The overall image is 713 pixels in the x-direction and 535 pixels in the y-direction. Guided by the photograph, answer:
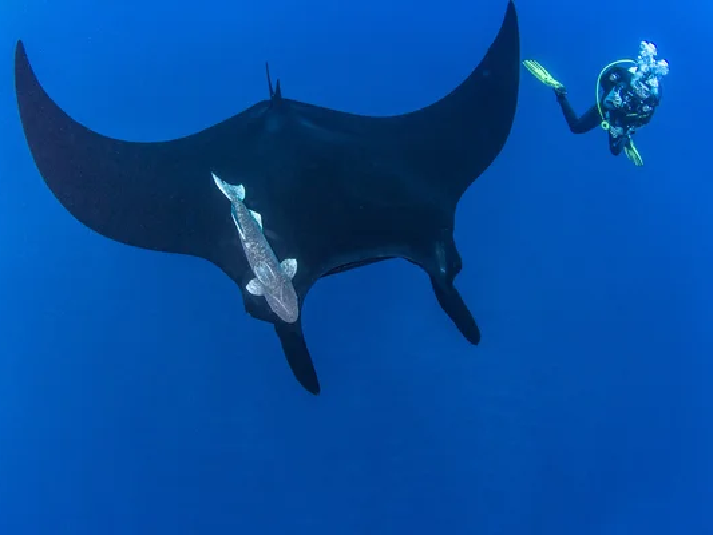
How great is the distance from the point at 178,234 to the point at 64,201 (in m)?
0.78

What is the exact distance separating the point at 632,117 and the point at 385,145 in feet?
8.81

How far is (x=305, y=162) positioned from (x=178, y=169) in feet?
2.92

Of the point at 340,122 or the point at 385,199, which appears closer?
the point at 385,199

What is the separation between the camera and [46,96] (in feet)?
12.9

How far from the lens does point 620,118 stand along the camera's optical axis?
5597 mm

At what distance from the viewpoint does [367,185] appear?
354 cm

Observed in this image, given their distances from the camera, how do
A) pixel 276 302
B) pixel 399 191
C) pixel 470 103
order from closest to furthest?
pixel 276 302 < pixel 399 191 < pixel 470 103

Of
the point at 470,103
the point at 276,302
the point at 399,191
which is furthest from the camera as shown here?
the point at 470,103

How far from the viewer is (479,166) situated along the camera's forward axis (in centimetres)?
395

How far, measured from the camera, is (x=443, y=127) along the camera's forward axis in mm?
4192

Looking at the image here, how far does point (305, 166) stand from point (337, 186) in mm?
222

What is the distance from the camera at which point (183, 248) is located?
141 inches

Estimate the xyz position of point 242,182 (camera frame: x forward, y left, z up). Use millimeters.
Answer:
(3523, 626, 467)

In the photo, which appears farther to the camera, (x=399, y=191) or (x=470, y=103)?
(x=470, y=103)

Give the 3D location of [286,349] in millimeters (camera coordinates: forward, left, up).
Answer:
(3099, 336, -398)

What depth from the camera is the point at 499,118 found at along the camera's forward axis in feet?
13.6

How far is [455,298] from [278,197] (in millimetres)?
1078

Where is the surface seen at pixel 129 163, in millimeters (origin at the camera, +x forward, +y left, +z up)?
(3984, 1420, 647)

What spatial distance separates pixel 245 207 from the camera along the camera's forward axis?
10.6ft

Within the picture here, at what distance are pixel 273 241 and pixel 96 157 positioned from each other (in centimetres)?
154

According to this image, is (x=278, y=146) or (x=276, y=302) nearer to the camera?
(x=276, y=302)

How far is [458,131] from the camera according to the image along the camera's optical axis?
4139mm
